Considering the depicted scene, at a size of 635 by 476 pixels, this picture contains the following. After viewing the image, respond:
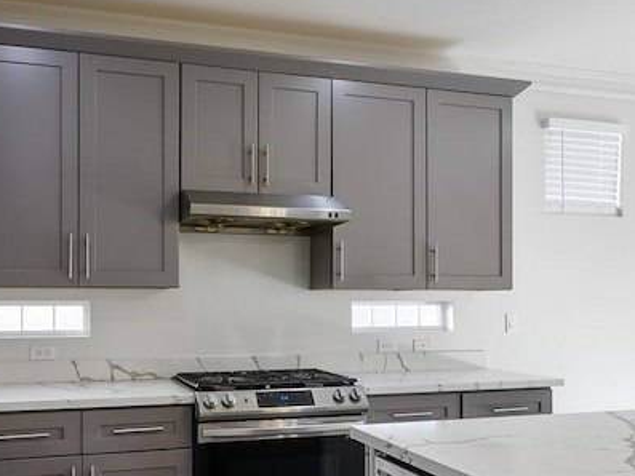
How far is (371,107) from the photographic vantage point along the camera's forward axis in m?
3.90

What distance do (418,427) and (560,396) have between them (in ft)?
8.86

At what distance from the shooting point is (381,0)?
362cm

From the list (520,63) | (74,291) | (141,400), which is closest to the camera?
(141,400)

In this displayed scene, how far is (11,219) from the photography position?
328cm

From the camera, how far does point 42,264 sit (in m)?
3.31

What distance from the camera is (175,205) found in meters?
3.53

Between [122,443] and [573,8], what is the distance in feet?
9.20

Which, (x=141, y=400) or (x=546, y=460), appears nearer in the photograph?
(x=546, y=460)

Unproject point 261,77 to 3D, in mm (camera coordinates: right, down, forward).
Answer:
(-263, -753, 3703)

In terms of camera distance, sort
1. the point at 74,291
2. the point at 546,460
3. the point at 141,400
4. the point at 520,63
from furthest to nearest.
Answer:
the point at 520,63 > the point at 74,291 > the point at 141,400 > the point at 546,460

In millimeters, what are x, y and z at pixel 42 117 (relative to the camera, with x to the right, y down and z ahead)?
(-1174, -514, 3353)

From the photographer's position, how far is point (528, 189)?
4596mm

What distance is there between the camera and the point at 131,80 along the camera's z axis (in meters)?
3.49

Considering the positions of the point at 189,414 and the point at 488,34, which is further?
the point at 488,34

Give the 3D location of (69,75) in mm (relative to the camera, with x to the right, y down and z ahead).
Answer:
(-1069, -699, 3396)

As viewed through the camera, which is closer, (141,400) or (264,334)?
(141,400)

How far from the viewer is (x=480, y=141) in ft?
13.5

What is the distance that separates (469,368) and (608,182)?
1495 mm

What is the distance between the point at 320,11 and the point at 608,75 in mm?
2006

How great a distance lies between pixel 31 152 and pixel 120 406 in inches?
45.1

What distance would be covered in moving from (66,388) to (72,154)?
1018mm

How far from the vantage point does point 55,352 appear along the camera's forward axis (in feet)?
11.9
